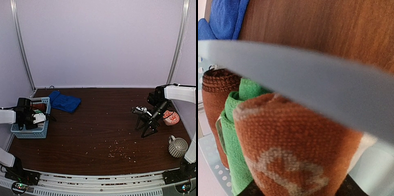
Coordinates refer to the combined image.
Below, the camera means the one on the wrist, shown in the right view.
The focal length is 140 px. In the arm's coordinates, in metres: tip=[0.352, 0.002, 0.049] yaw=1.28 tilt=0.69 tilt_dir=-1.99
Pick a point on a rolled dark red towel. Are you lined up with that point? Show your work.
Rolled dark red towel: at (215, 87)
Spot straight below the gripper: (328, 148)
Error right in the picture ≈ -0.101 m
Error up in the picture ≈ 0.053 m
Picture right, in the arm's axes = (cos(yaw), sin(yaw)) = (cos(1.28), sin(1.28)) = (0.287, 0.958)
Picture up, in the arm's axes = (-sin(yaw), cos(yaw)) = (-0.958, 0.287)
Move = error right · picture right + error up · picture up = -0.101 · (0.287, 0.958) + 0.053 · (-0.958, 0.287) = (-0.080, -0.082) m
Goal = tip + move = (0.352, 0.002) + (-0.080, -0.082) = (0.272, -0.080) m
Length of the move = √((-0.080)² + (-0.082)²) = 0.115 m
Lined up (within 0.02 m)? 0.115 ≥ 0.02, so no
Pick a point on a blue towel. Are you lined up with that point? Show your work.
Blue towel: at (224, 18)
Spot straight below the gripper: (328, 148)
Error right in the picture ≈ -0.148 m
Error up in the picture ≈ 0.139 m
Picture right, in the arm's axes = (cos(yaw), sin(yaw)) = (cos(1.28), sin(1.28)) = (0.287, 0.958)
Picture up, in the arm's axes = (-sin(yaw), cos(yaw)) = (-0.958, 0.287)
Move = error right · picture right + error up · picture up = -0.148 · (0.287, 0.958) + 0.139 · (-0.958, 0.287) = (-0.176, -0.102) m
Goal = tip + move = (0.352, 0.002) + (-0.176, -0.102) = (0.176, -0.100) m
Length of the move = √((-0.176)² + (-0.102)²) = 0.203 m
Lined up (within 0.02 m)? 0.203 ≥ 0.02, so no
